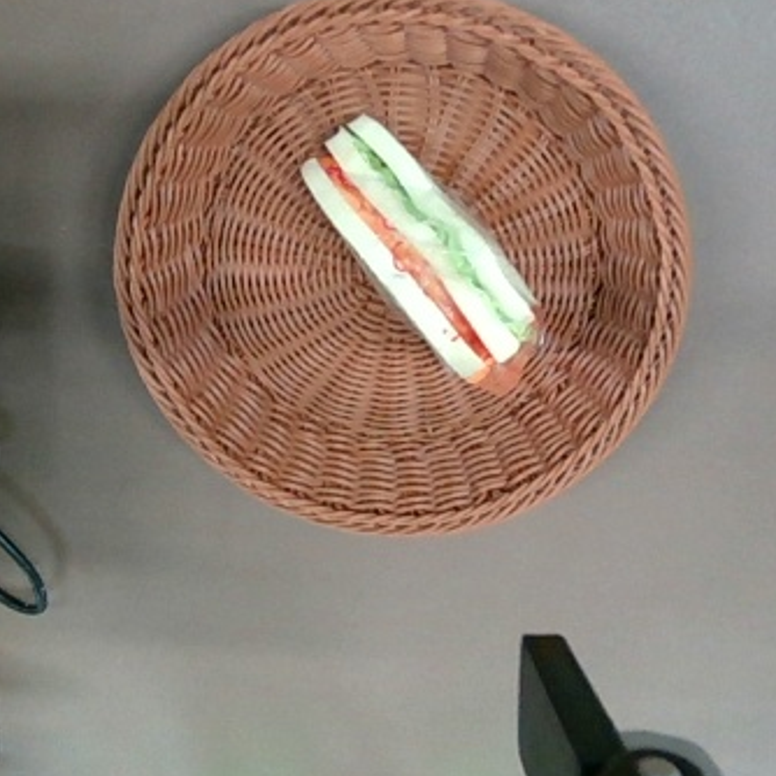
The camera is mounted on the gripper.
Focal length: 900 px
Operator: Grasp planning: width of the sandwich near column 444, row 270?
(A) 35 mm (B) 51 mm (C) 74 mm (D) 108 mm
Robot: B
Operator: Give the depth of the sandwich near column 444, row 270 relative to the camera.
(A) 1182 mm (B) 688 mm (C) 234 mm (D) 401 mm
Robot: D
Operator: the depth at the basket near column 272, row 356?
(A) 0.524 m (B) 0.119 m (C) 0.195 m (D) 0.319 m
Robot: A
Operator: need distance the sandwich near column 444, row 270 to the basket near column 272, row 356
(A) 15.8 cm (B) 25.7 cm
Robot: A
